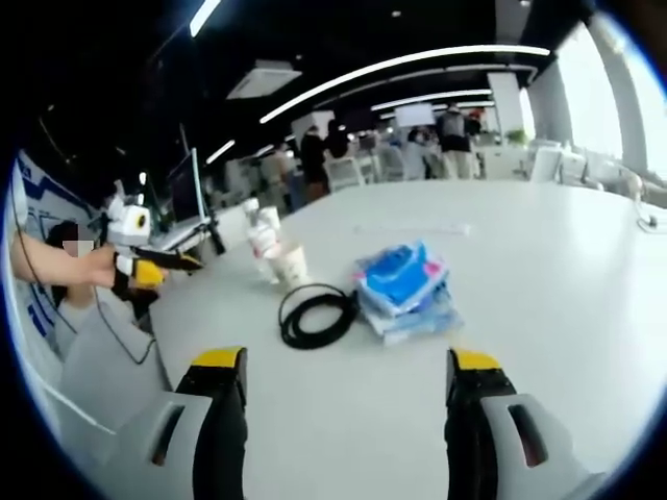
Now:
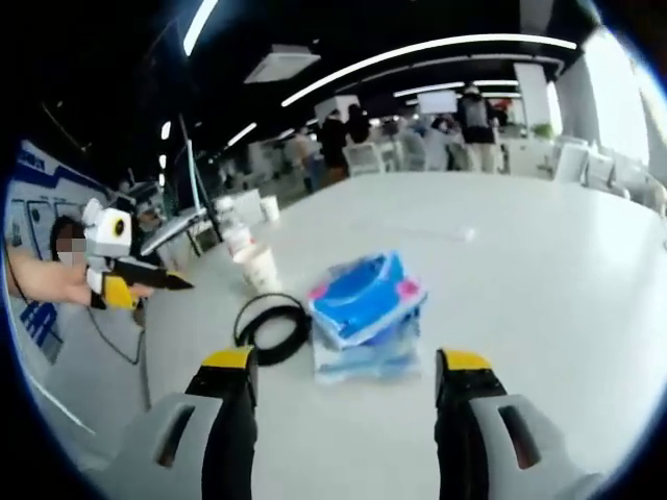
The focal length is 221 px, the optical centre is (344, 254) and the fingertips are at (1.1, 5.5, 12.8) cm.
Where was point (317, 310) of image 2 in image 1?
[368, 287]
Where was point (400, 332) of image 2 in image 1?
[436, 299]
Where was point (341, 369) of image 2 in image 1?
[402, 330]
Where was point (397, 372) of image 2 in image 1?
[446, 325]
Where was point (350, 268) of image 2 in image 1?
[375, 259]
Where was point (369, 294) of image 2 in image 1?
[405, 272]
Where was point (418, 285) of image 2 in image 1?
[440, 265]
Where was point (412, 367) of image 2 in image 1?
[457, 318]
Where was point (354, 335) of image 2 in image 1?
[403, 304]
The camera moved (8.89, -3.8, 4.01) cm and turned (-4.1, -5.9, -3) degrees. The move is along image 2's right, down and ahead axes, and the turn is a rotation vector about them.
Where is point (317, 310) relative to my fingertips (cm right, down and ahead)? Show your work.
In image 1: (368, 287)
Lens distortion: small
Corrected for the turn = (368, 287) rotated by (4.1, 5.9, 3) degrees = (390, 273)
Disparity in x = 390 - 317 = 73 px
Pixels from centre = 390 - 344 = 46 px
Depth = (focal length · move right - pixels from centre · move ahead) / disparity = (221 · 8.89 - 46 · 4.01) / 73 = (1964.69 - 184.46) / 73 = 1780.23 / 73 = 24.4 cm
Right of the camera ≈ -3.1 cm
Down from the camera ≈ 6.4 cm
From the fingertips = (right, down, depth) - fingertips = (-3.1, 6.4, 24.4) - (1.1, 5.5, 12.8) = (-4.2, 0.9, 11.6) cm
Would closing now pinch that exact spot? no
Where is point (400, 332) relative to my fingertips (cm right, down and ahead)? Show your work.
In image 1: (436, 299)
Lens distortion: too large to triangulate
Depth ≈ 23.0 cm
Right of the camera ≈ 6.2 cm
Down from the camera ≈ 8.7 cm
From the fingertips = (right, down, depth) - fingertips = (6.2, 8.7, 23.0) - (1.1, 5.5, 12.8) = (5.1, 3.2, 10.2) cm
Would closing now pinch that exact spot? no
